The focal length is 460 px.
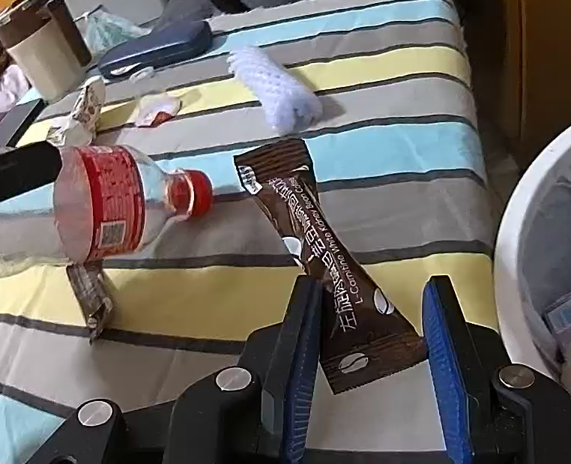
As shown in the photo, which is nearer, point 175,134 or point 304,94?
point 304,94

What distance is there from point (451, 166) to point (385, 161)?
4.0 centimetres

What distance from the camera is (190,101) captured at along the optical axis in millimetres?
401

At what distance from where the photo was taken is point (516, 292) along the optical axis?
0.626ft

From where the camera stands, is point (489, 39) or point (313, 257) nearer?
point (313, 257)

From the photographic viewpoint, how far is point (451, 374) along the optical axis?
0.080m

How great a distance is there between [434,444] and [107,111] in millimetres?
430

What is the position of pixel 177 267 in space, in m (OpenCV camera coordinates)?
(-0.065, 0.022, 0.269)

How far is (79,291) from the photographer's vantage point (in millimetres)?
273

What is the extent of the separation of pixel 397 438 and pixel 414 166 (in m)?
0.155

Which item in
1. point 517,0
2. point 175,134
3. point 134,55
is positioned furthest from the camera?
point 517,0

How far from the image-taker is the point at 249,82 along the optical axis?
0.338 meters

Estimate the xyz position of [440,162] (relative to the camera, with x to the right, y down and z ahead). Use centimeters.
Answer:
(9.0, -4.0, 25.4)

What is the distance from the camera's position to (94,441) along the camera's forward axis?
0.066 metres

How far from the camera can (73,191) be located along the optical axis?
20.4cm

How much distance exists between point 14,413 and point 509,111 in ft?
2.751

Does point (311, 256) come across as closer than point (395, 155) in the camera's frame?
Yes

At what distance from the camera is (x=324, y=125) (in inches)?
12.22

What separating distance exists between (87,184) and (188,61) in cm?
30.0

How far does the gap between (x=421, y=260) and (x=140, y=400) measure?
0.520 ft

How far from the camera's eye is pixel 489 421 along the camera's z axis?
0.223ft

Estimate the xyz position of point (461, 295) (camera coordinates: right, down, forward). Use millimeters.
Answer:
(79, 30, 197)

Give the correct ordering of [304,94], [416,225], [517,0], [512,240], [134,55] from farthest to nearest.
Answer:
[517,0] → [134,55] → [304,94] → [416,225] → [512,240]
